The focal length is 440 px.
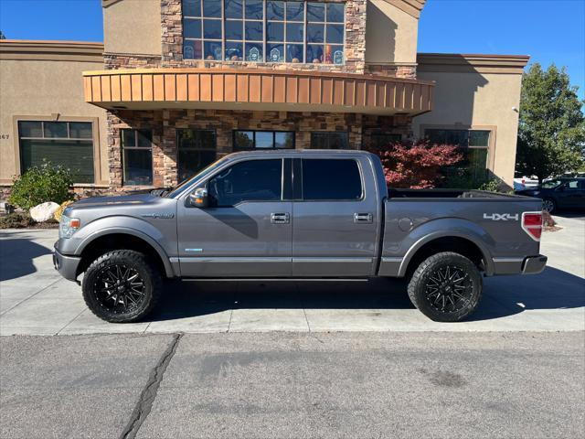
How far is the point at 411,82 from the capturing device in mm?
12703

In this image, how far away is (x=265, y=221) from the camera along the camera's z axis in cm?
491

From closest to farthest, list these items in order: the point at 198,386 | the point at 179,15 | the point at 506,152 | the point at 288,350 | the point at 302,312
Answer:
the point at 198,386, the point at 288,350, the point at 302,312, the point at 179,15, the point at 506,152

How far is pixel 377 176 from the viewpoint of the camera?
5090 millimetres

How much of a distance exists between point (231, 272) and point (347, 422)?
2.34 metres

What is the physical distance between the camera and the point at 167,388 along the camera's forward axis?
356 cm

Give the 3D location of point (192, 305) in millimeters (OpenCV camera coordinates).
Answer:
(-1303, 1124, 5676)

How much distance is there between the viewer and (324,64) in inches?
546

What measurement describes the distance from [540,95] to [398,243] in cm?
2070

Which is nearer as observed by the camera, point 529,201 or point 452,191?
point 529,201

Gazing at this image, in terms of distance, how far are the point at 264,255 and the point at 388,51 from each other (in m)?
11.6

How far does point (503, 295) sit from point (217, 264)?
4174mm

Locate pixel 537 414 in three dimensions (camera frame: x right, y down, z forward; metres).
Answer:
(1.81, 1.45, 3.24)

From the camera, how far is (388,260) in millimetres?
5047

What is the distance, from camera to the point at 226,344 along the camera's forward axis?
176 inches

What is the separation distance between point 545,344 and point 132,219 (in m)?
4.67

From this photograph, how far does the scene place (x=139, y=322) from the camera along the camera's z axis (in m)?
5.05

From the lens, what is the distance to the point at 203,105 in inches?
501

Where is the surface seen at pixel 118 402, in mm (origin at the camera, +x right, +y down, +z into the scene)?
(-1329, 1399, 3328)

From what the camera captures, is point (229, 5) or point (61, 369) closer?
point (61, 369)

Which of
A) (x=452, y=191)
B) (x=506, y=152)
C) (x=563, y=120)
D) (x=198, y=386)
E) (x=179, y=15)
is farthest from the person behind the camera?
(x=563, y=120)

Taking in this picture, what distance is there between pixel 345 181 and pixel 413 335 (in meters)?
1.89
